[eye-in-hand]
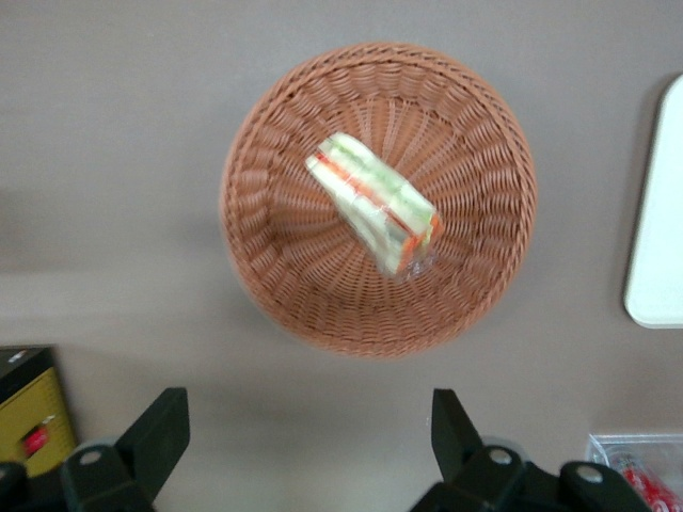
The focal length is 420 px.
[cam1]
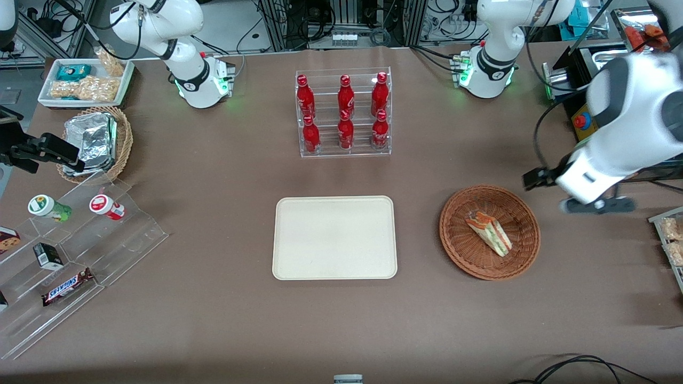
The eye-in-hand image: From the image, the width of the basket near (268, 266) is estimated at 29cm.
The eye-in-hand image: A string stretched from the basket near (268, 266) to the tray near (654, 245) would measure 41cm.
